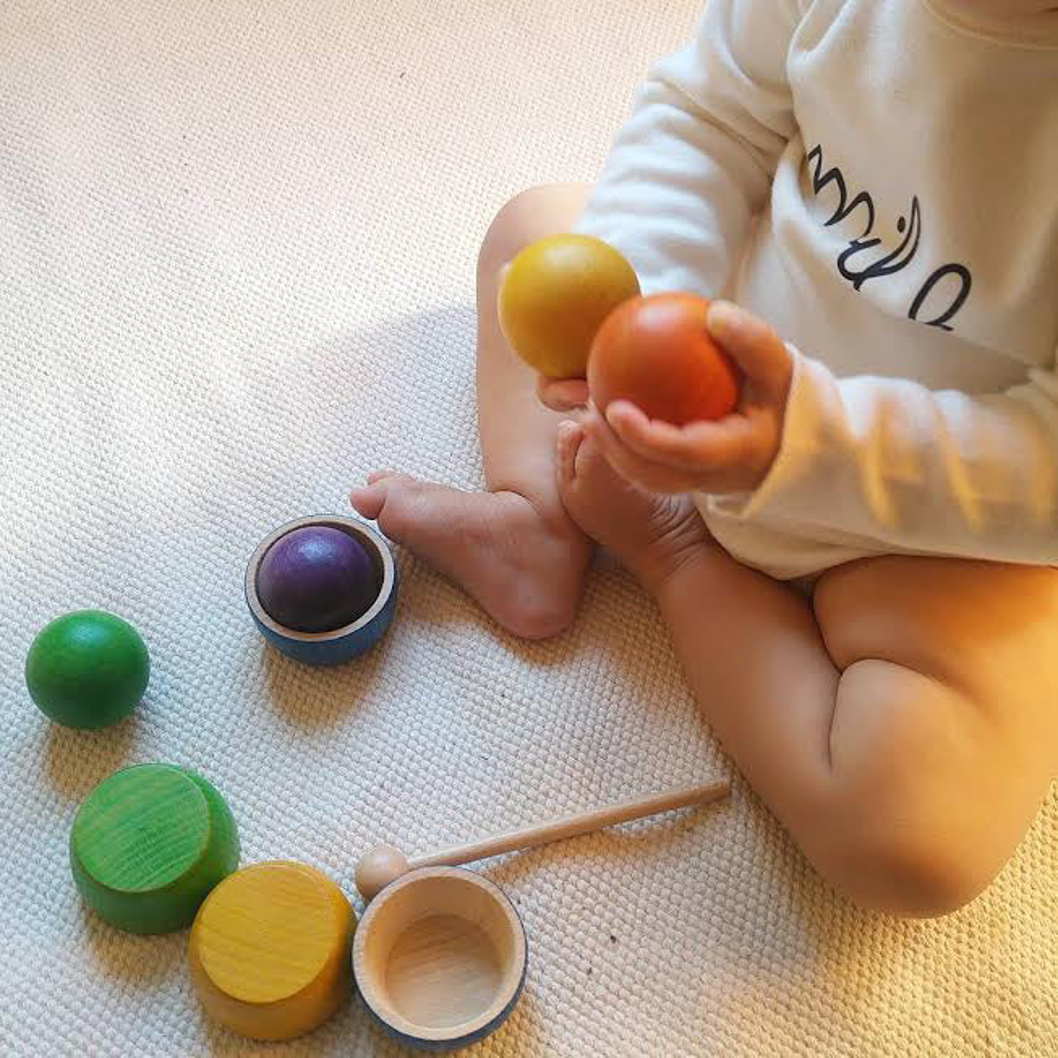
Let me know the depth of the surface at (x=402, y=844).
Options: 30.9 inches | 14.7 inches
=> 30.9 inches
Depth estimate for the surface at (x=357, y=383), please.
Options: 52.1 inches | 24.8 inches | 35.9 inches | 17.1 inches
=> 35.9 inches
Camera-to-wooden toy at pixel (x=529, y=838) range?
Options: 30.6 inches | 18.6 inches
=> 30.6 inches
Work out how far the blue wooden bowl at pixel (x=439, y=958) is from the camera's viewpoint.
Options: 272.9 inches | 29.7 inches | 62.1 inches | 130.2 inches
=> 29.7 inches
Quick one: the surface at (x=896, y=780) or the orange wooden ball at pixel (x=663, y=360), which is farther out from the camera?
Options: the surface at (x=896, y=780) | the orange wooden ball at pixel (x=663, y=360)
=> the surface at (x=896, y=780)
